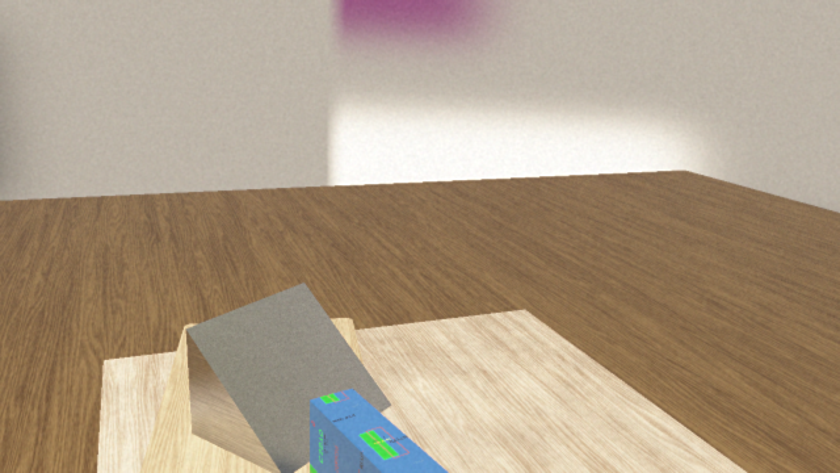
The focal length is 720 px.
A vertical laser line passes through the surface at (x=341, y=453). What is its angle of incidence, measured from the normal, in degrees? 90
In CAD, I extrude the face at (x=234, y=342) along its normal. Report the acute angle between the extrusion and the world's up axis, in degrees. 42
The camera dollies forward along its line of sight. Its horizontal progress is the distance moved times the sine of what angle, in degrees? 74
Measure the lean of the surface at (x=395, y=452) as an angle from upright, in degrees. 90
